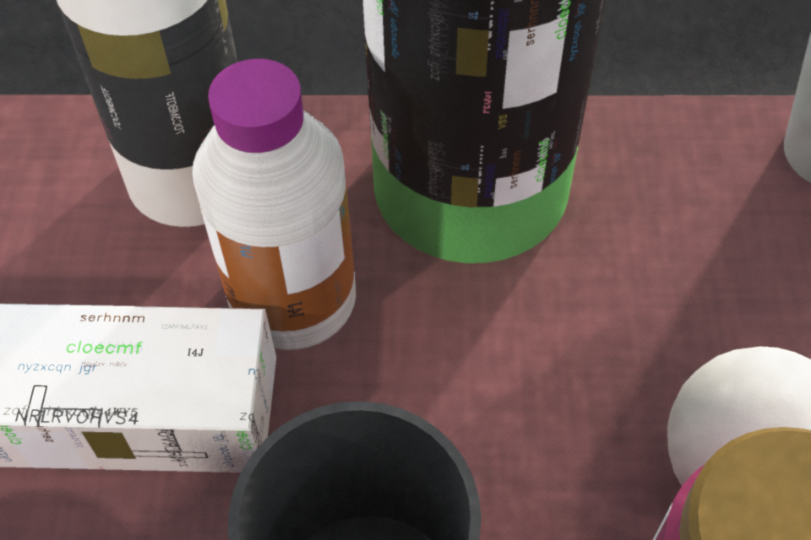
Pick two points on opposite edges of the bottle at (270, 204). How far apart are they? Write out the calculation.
Real size: about 5.2 cm
Edges: (205, 223), (345, 184)
Size in pixels = sqrt((345 - 205)^2 + (223 - 184)^2) = 145 px
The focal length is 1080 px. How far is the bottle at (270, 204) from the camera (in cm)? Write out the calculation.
Depth = focal length * real size / size in pixels = 1080 * 5.2 / 145 = 38.7 cm
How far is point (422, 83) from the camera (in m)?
0.379
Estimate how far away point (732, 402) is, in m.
0.357
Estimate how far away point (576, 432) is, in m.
0.418
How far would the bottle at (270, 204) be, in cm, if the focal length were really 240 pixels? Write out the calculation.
Depth = focal length * real size / size in pixels = 240 * 5.2 / 145 = 8.6 cm
